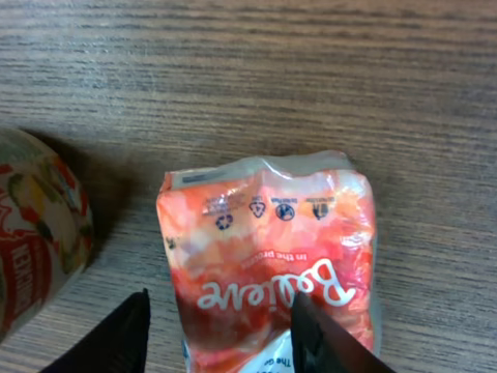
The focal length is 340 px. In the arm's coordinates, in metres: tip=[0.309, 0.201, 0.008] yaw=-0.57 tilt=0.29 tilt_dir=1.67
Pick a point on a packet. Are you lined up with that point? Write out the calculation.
Packet: pixel (268, 217)
Going straight down, the gripper lands at: (219, 309)
Gap right in the picture ≈ 0.013 m
Gap up in the picture ≈ 0.028 m
Picture right, in the arm's axes = (cos(yaw), sin(yaw)) = (cos(-0.57), sin(-0.57)) = (0.842, -0.540)
Picture up, in the arm's axes = (-sin(yaw), cos(yaw)) = (0.540, 0.842)
Move = gap right × picture right + gap up × picture up = 0.013 × (0.842, -0.540) + 0.028 × (0.540, 0.842) = (0.026, 0.017) m
Target = tip + move = (0.309, 0.201) + (0.026, 0.017) = (0.335, 0.218) m
Distance to move = √(0.026² + 0.017²) = 0.031 m
Lined up (within 0.02 m)? 0.031 ≥ 0.02, so no
